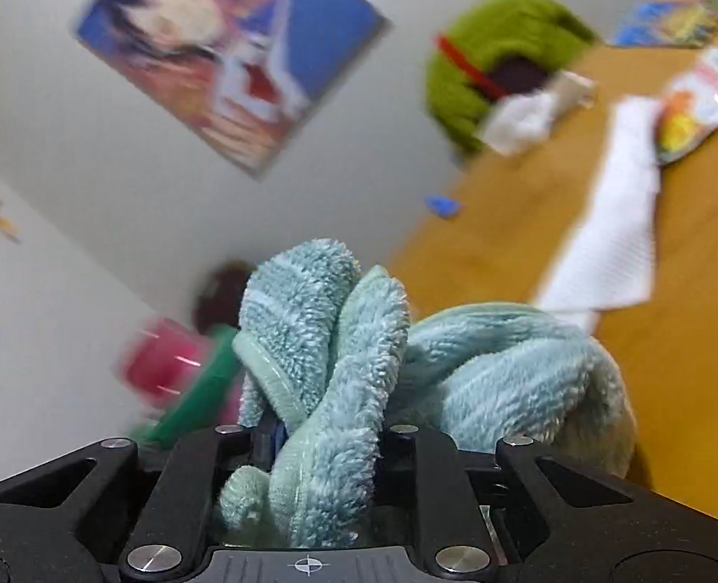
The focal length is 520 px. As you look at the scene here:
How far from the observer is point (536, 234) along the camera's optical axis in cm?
44.1

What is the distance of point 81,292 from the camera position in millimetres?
1970

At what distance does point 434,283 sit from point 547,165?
18.3 centimetres

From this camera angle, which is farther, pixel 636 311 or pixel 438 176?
pixel 438 176

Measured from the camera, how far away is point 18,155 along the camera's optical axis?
1.964 metres

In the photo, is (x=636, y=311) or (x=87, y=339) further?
(x=87, y=339)

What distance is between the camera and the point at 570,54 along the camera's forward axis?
127.1cm

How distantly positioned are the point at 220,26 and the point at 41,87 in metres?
0.885

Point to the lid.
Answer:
[169, 364]

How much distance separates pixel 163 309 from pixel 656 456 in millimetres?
2262

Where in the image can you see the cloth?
[337, 371]

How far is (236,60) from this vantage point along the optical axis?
5.494 ft

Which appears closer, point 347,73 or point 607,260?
point 607,260

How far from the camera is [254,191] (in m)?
1.900

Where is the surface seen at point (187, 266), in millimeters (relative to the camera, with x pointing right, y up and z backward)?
(-710, 107, -2100)

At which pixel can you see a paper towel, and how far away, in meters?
(611, 225), 0.308 meters

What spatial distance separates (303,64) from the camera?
5.414ft

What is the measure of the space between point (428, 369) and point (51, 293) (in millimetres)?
2128

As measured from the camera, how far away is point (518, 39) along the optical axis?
1302 millimetres

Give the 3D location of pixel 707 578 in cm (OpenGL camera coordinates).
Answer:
(4.6, -3.7, -4.9)
